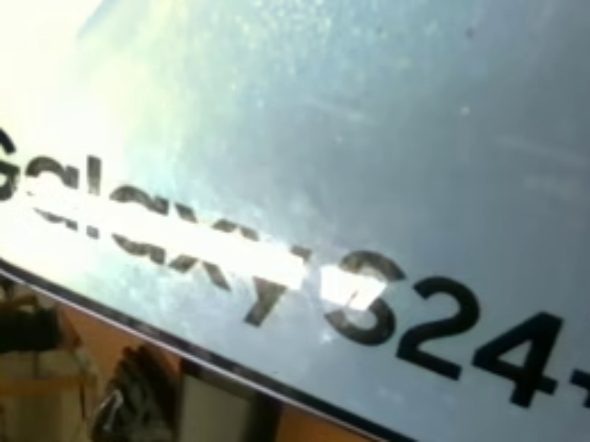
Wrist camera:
The distance between the lens and point [176, 172] is 0.067 meters.
In the real scene, point [124, 235] and point [46, 144] are separated by 0.012 meters, point to point.
The camera is separated from point [12, 89] by 0.071 meters.
A string stretched from point [253, 224] to point [176, 172] would measure 0.009 meters.
In the real scene, point [12, 89] and point [525, 146] are separated by 0.048 meters, point to point.
